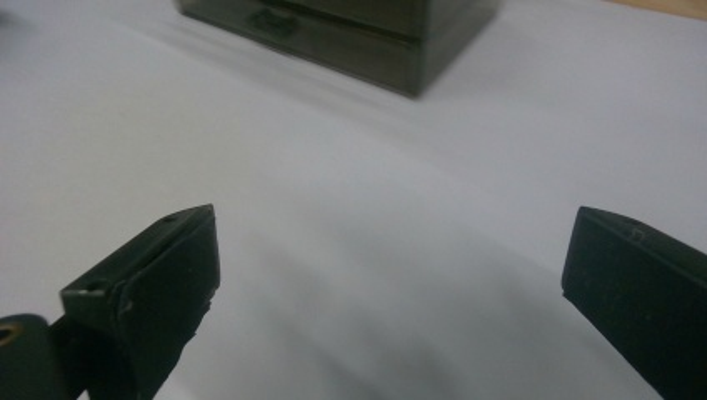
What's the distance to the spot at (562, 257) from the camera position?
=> The spot at (562, 257) is at a depth of 15.2 centimeters.
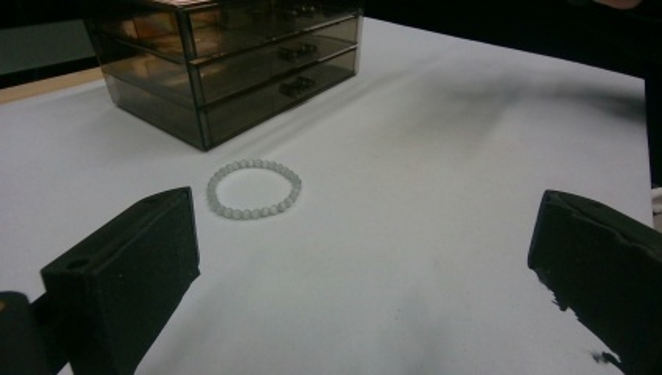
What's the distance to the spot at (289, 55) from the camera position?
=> The spot at (289, 55) is at a depth of 30.7 centimeters.
